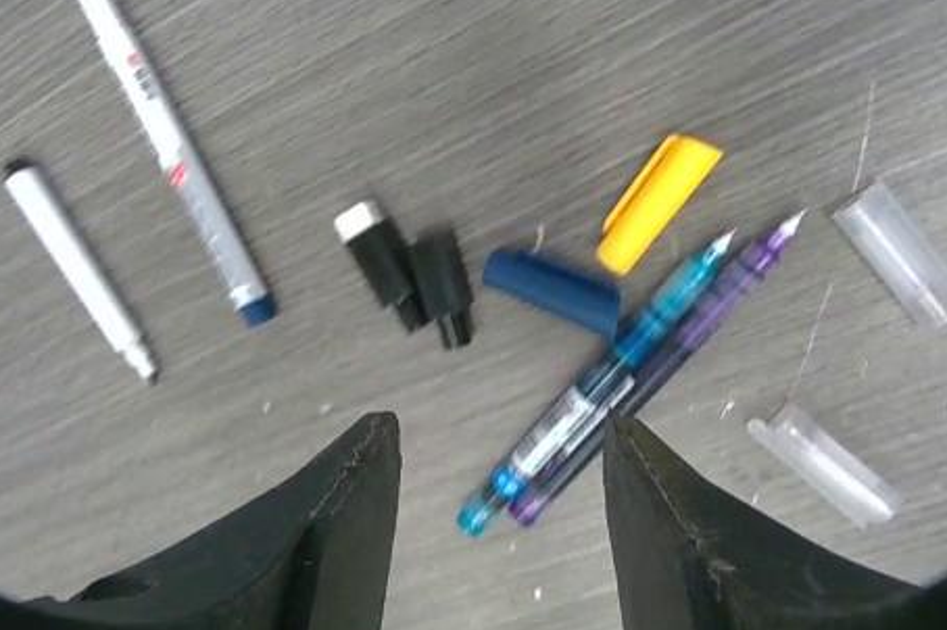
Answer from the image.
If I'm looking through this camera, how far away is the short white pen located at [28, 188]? 26.6 cm.
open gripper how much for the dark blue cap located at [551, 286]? 1.4 cm.
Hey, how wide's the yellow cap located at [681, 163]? 1.5 cm.
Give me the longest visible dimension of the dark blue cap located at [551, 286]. 4.0 cm.
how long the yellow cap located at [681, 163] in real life 4.0 cm.
